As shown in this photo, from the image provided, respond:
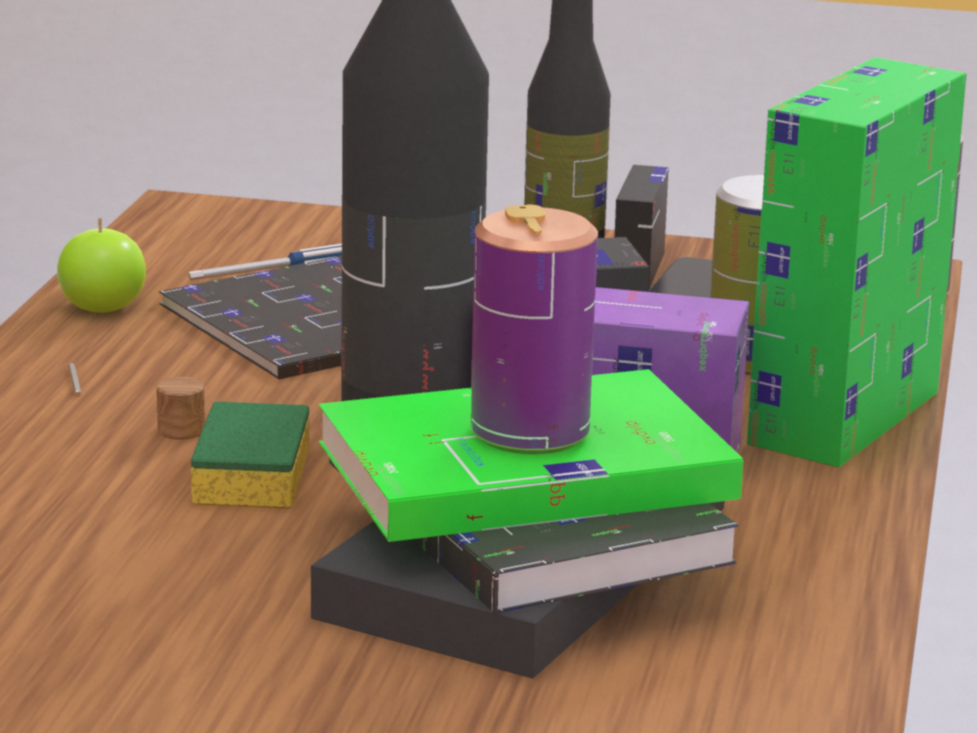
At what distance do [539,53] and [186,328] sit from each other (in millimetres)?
3978

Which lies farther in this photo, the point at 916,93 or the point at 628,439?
the point at 916,93

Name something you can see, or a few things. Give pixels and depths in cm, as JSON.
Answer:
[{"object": "key", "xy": [527, 216], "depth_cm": 144.4}]

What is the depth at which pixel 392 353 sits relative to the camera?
5.338 ft

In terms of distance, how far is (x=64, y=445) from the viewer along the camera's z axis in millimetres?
1658

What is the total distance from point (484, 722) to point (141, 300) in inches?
25.65

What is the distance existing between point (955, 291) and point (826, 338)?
0.361 meters

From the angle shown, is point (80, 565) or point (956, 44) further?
point (956, 44)

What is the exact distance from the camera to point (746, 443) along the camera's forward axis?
5.522ft

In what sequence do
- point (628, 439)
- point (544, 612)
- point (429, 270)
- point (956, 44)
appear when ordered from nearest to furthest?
point (544, 612) < point (628, 439) < point (429, 270) < point (956, 44)

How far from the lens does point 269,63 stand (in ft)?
18.497

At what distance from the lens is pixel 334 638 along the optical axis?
56.08 inches

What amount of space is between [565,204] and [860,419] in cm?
34.7

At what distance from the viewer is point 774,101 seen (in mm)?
5453

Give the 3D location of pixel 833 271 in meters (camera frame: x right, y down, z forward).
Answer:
(0.207, -0.057, 1.613)

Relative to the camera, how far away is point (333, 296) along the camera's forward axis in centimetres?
189.2

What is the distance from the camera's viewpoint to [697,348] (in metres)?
1.603

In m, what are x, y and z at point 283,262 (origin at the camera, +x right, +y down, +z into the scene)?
(-0.150, -0.076, 1.961)
